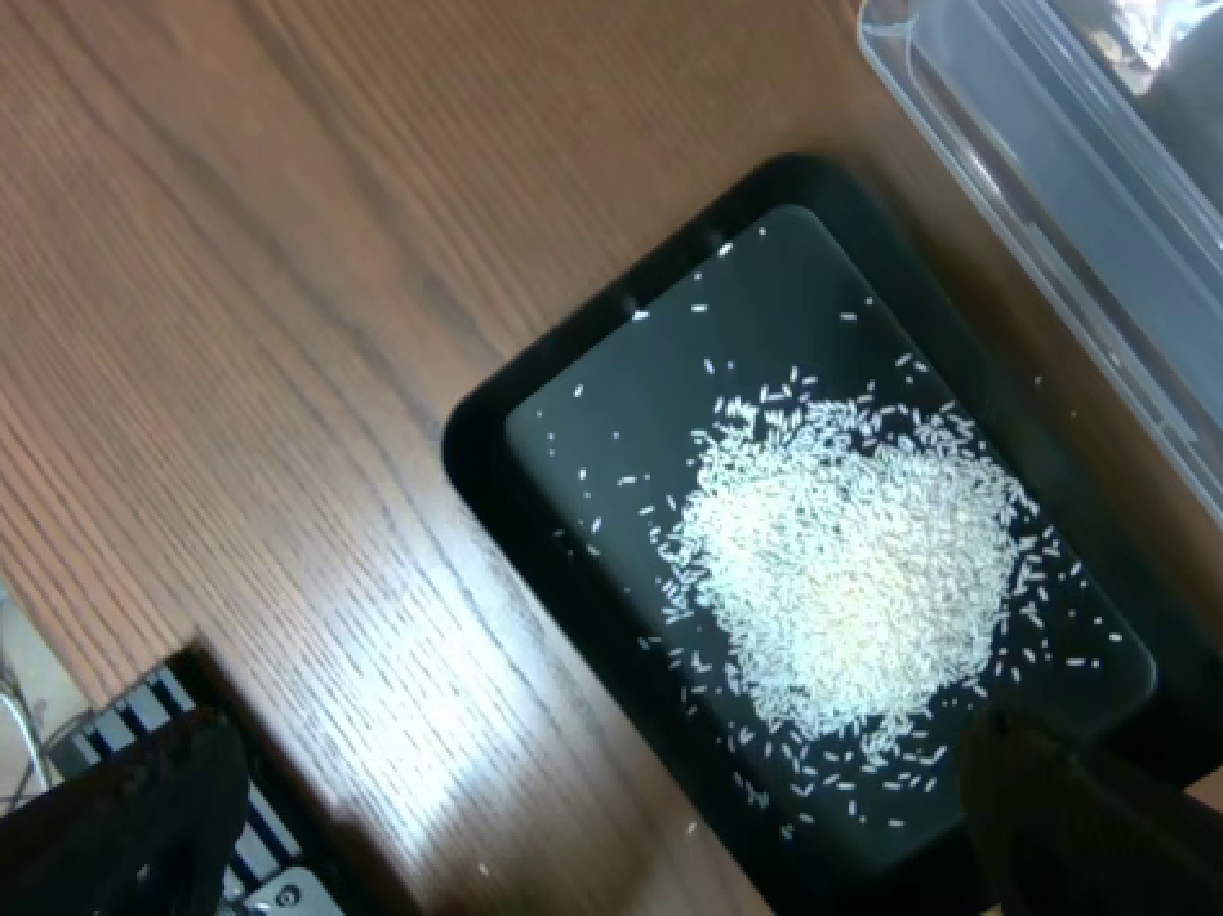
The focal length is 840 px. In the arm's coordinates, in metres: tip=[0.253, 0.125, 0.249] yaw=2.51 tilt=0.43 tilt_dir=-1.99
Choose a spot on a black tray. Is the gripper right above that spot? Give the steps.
Black tray: at (568, 434)
Going straight down, the gripper lands at: (651, 508)
Gap right in the image ≈ -0.035 m
Gap up in the image ≈ 0.030 m
Image right, in the arm's axes = (cos(yaw), sin(yaw)) = (cos(2.51), sin(2.51)) = (-0.807, 0.590)
Image up, in the arm's axes = (-sin(yaw), cos(yaw)) = (-0.590, -0.807)
Move = gap right * image right + gap up * image up = -0.035 * (-0.807, 0.590) + 0.030 * (-0.590, -0.807) = (0.011, -0.045) m
Goal = tip + move = (0.253, 0.125) + (0.011, -0.045) = (0.264, 0.080) m
Length of the move = sqrt(0.011^2 + (-0.045)^2) = 0.046 m
Lined up (within 0.02 m)? 0.046 >= 0.02, so no
